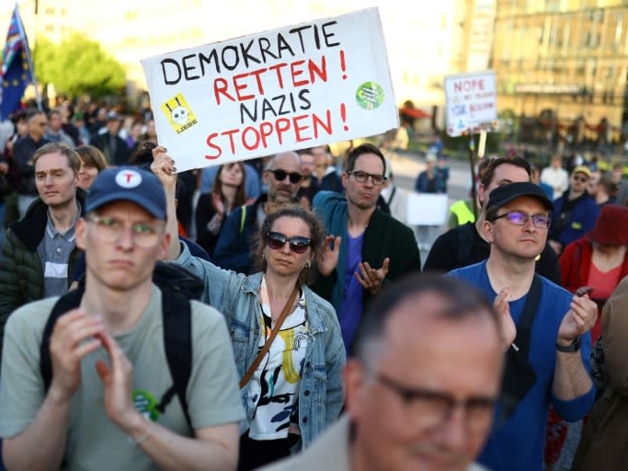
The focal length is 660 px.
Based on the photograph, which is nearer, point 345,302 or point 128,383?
point 128,383

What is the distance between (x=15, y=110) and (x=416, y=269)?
389 inches

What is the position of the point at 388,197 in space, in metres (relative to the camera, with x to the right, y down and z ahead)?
(1.03, -0.53, 9.07)

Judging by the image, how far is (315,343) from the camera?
9.81 ft

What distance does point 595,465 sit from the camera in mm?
3358

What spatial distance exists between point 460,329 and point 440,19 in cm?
6782

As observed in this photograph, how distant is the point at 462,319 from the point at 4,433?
4.16 ft

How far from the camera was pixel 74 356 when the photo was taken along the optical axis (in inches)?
62.9

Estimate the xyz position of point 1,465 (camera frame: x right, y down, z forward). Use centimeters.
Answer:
(-129, 95, 272)

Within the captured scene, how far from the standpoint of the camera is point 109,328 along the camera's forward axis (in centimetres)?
181

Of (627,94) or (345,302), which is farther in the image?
(627,94)

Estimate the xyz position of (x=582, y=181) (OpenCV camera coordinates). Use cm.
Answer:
(330, -66, 802)

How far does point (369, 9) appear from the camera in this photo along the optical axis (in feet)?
12.5

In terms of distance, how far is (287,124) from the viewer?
392 centimetres

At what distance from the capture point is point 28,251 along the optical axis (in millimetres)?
3547

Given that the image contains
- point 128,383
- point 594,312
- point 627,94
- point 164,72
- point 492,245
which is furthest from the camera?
point 627,94

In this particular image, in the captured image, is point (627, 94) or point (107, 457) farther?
point (627, 94)

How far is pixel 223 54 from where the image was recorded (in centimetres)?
389

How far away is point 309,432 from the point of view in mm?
2942

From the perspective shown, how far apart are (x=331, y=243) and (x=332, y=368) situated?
1.21 m

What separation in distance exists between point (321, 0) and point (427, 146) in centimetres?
3369

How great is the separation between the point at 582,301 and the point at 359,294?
1.78 meters

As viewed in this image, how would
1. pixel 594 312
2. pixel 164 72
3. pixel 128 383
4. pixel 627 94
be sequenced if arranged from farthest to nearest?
pixel 627 94 → pixel 164 72 → pixel 594 312 → pixel 128 383
